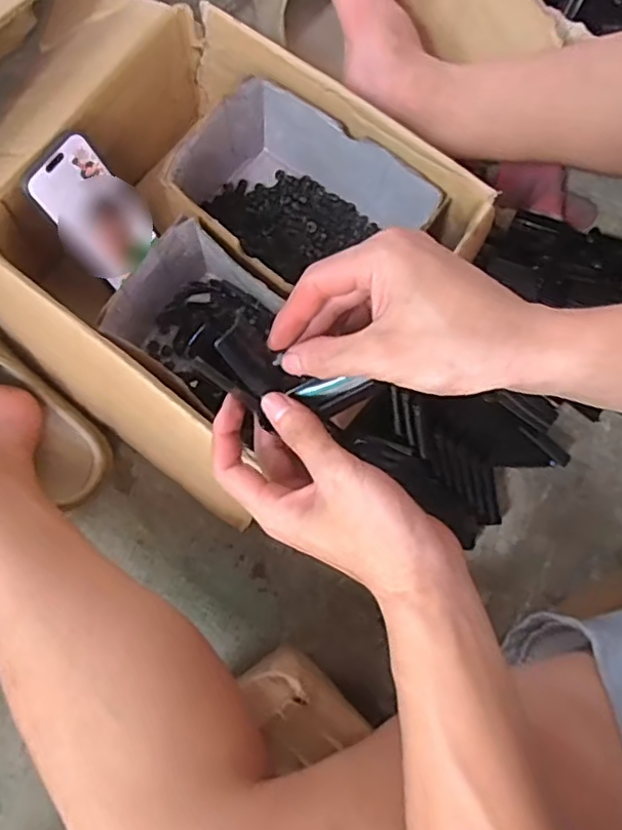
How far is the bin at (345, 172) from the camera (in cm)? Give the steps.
Edge pixels: (237, 87), (428, 226)
Actual size parallel to the image plane ≈ 21.8 cm
Size in the image = sqrt((428 - 237)^2 + (226 - 87)^2) = 236 px
Focal length ≈ 610 px
Depth = focal length * actual size / size in the image = 610 * 21.8 / 236 = 56.3 cm
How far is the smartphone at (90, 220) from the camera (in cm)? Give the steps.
Edge pixels: (42, 159), (141, 260)
Actual size parallel to the image plane ≈ 12.4 cm
Size in the image = sqrt((141 - 42)^2 + (260 - 159)^2) = 141 px
Depth = focal length * actual size / size in the image = 610 * 12.4 / 141 = 53.6 cm
